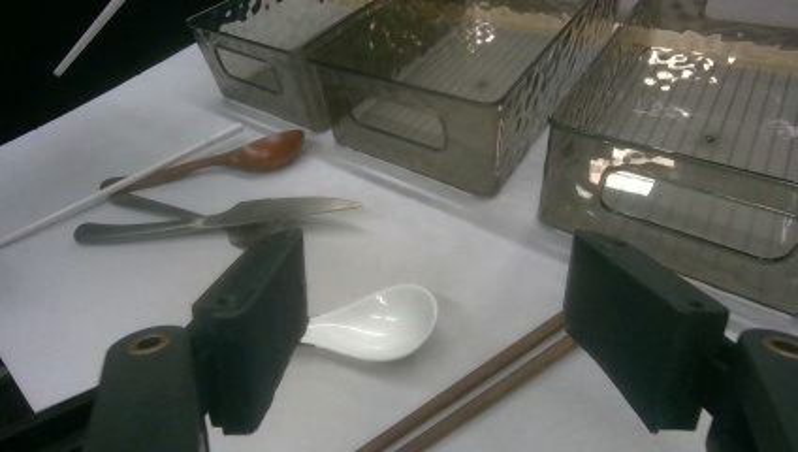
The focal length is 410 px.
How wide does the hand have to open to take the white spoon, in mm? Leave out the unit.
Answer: 38
